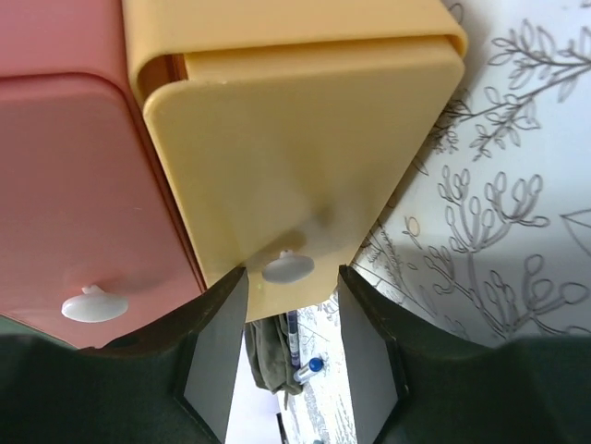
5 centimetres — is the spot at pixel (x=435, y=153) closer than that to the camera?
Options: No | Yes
No
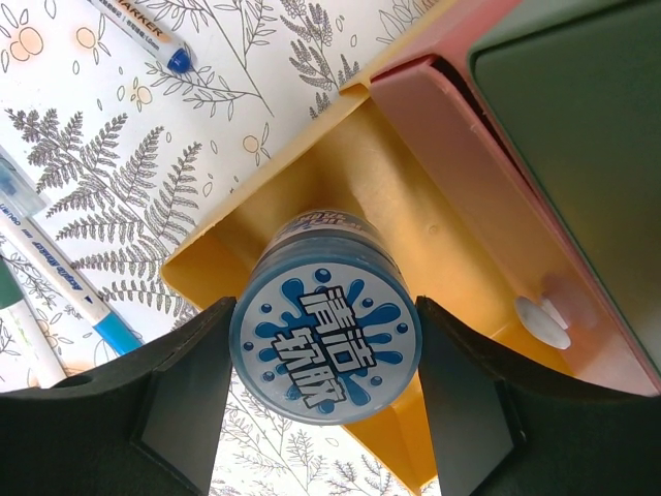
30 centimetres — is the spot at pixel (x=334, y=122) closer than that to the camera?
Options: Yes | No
Yes
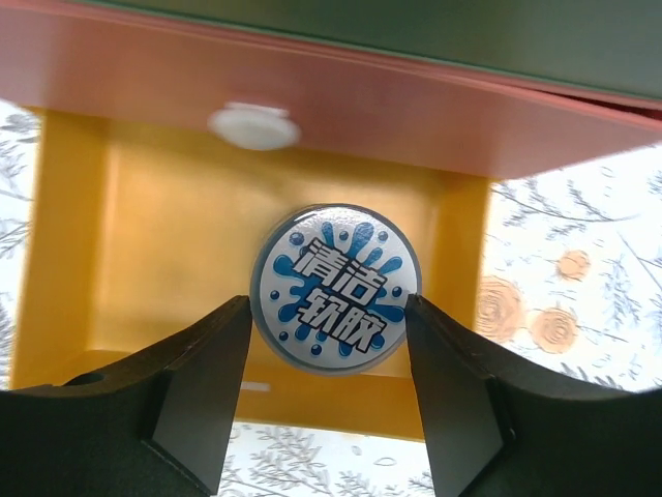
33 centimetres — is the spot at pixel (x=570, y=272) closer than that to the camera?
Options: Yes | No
Yes
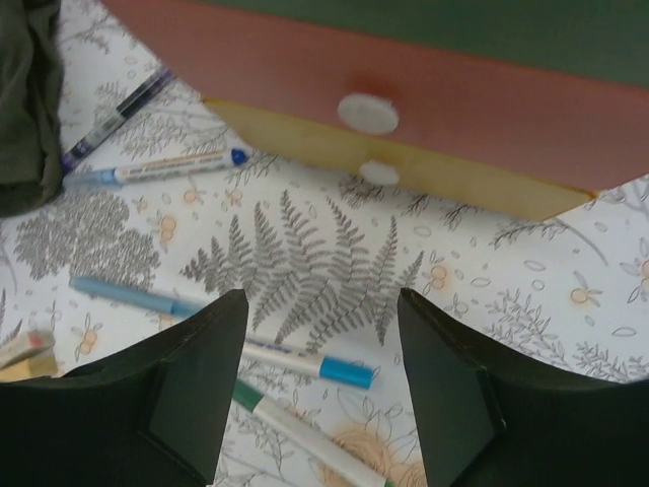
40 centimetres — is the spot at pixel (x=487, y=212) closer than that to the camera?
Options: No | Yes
Yes
